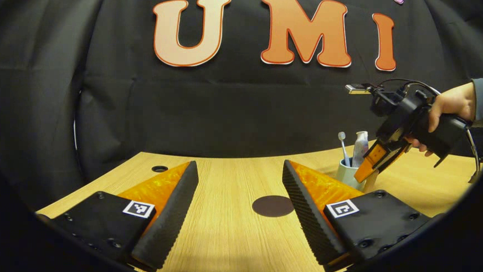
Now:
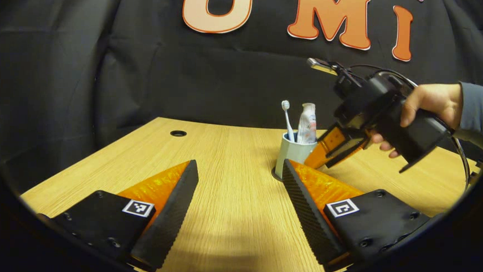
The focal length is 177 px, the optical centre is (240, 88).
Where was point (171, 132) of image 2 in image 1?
[153, 168]
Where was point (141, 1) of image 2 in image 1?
[113, 35]
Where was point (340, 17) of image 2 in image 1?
[317, 35]
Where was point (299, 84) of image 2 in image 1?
[281, 112]
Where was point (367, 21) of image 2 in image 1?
[346, 36]
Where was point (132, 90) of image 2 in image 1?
[112, 126]
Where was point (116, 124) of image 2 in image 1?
[100, 160]
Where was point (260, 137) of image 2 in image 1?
[242, 167]
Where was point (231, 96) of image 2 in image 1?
[209, 129]
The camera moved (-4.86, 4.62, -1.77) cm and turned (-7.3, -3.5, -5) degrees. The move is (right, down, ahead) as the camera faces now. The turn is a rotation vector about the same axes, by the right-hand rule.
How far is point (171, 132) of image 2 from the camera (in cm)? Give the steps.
Match in image 1: (153, 168)
Lens distortion: too large to triangulate
Depth by eye ≈ 49.3 cm
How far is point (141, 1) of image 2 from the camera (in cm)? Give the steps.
Match in image 1: (113, 35)
Lens distortion: too large to triangulate
Depth by eye ≈ 54.5 cm
